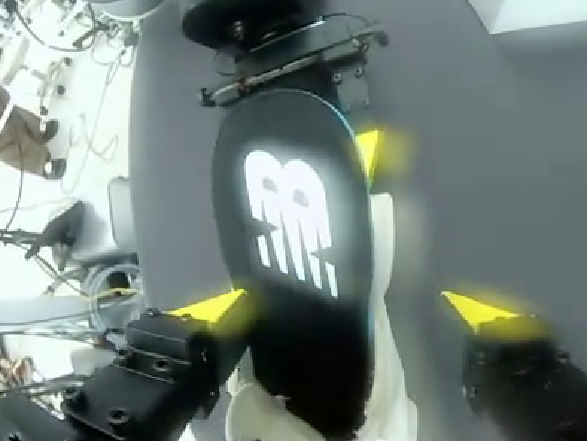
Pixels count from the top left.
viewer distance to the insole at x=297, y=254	0.12m.
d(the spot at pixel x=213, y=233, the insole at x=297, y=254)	0.16m.
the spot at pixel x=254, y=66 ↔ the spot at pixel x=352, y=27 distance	0.07m.
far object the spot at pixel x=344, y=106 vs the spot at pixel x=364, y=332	The spot at pixel x=344, y=106.
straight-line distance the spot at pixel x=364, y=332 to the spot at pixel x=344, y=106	0.13m.
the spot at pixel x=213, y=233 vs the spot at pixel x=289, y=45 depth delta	0.08m.
